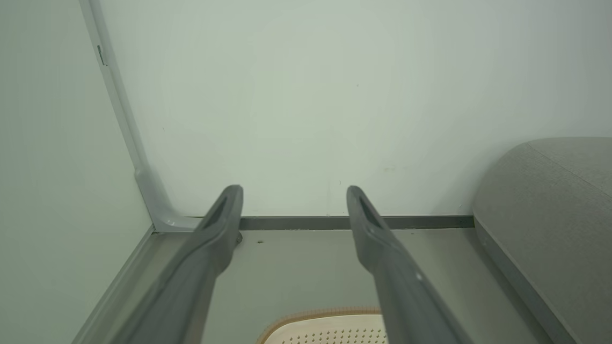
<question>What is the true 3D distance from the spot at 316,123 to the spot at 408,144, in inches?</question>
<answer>9.4</answer>
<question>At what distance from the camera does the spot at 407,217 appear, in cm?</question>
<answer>78.3</answer>
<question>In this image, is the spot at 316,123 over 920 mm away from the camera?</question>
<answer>No.</answer>
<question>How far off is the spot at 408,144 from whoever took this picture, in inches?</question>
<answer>26.2</answer>
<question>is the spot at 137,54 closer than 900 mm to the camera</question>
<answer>Yes.</answer>
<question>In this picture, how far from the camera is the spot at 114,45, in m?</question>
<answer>0.520</answer>
